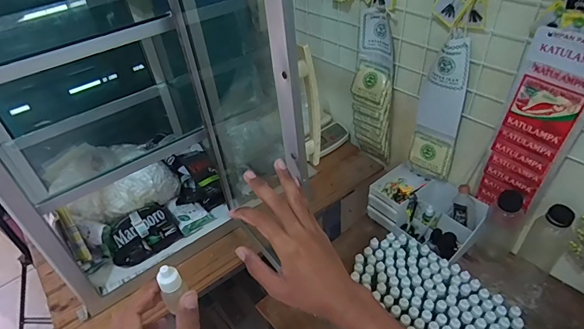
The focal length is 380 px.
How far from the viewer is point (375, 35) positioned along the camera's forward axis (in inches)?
32.12

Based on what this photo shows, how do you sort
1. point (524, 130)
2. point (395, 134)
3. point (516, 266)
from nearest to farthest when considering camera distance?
point (524, 130)
point (516, 266)
point (395, 134)

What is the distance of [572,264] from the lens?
740mm

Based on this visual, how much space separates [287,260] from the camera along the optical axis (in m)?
0.38

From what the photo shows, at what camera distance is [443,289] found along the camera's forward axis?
29.13 inches

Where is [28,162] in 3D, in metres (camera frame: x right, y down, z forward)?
(-0.533, -0.003, 0.766)

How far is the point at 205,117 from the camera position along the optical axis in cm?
64.3

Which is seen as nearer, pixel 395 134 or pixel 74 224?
pixel 74 224

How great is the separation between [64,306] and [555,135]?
92.7cm

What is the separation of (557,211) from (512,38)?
318 millimetres

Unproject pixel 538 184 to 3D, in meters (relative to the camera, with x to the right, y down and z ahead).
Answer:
(0.453, 0.037, 0.693)

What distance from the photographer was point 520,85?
63.8 centimetres

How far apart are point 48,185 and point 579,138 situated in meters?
1.00

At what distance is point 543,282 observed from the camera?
77.1 centimetres

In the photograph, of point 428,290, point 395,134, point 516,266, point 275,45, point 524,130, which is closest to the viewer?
point 275,45

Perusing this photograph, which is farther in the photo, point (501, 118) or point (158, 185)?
point (158, 185)

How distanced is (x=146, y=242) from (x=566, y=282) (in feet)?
2.79

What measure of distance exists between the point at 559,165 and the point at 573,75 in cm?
17.4

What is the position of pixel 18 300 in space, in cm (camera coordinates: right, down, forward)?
(-99.8, 49.5, 138.0)

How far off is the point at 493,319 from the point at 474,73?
451mm

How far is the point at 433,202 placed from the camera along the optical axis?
892mm

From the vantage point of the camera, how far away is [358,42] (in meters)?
0.87

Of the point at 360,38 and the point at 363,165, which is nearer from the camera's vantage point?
the point at 360,38
